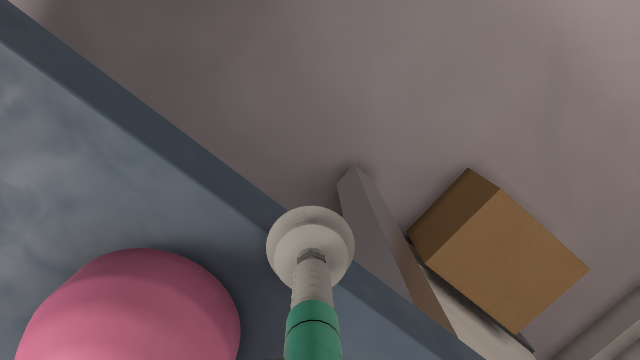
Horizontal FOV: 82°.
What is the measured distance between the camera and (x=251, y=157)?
96.6 cm

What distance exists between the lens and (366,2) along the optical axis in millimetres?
864

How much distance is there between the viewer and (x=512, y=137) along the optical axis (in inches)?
37.98

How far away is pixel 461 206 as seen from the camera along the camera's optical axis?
89.2cm

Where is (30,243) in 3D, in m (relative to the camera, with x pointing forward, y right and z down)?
(0.200, -0.156, 0.034)

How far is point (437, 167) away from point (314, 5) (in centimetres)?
50.9

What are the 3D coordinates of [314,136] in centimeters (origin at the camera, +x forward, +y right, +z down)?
(95.3, -1.4, -11.2)

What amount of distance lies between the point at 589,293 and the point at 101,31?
1.506m

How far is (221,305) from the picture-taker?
0.198 meters

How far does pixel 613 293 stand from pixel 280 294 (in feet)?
4.267

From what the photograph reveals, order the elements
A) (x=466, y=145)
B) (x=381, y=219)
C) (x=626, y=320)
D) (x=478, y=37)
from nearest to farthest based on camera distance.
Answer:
(x=381, y=219) → (x=478, y=37) → (x=466, y=145) → (x=626, y=320)

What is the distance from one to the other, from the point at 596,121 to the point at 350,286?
103.6 centimetres

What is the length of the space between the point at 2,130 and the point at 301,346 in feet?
0.604

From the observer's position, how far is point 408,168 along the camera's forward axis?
3.226ft

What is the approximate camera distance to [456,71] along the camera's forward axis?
0.913 metres

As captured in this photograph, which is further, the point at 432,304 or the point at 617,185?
the point at 617,185

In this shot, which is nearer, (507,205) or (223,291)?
(223,291)

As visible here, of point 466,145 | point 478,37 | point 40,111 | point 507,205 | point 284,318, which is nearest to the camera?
point 40,111

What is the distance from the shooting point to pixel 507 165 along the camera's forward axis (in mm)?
986

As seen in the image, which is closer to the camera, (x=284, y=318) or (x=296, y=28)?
(x=284, y=318)

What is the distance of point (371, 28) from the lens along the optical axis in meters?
0.881

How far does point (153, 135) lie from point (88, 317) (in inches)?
3.65

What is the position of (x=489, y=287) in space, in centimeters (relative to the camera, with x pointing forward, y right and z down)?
(88.6, 40.5, 25.7)
